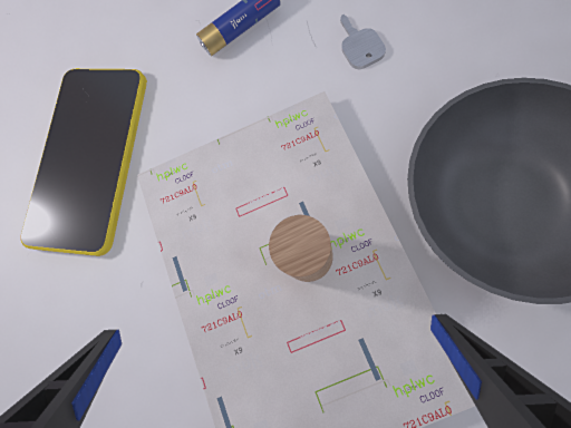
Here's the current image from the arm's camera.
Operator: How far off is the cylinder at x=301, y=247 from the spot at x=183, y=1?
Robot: It's about 23.9 cm.
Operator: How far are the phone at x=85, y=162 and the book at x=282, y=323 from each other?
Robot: roughly 18.2 cm
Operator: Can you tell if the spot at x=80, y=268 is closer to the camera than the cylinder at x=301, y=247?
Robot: No
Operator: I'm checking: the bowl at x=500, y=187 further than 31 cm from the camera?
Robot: No
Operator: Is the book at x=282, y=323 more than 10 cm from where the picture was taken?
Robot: Yes
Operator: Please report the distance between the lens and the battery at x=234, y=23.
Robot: The battery at x=234, y=23 sits about 27.1 cm away.
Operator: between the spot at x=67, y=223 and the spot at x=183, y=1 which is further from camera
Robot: The spot at x=183, y=1, by depth.
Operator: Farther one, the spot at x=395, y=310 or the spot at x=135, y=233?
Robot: The farther one is the spot at x=135, y=233.
